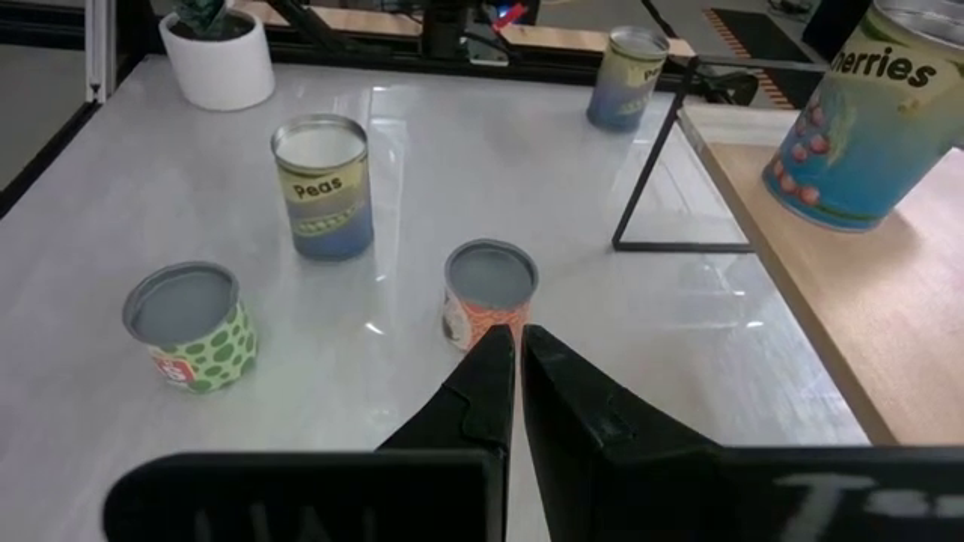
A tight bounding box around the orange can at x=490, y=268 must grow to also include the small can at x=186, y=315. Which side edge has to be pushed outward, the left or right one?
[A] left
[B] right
A

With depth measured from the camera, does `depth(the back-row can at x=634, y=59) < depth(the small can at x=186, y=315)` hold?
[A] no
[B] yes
A

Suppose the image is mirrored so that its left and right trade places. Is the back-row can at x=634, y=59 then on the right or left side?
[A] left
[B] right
A

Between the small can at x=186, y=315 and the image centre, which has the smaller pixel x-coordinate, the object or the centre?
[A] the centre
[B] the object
B

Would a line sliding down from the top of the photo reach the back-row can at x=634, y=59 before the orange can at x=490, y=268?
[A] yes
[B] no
A

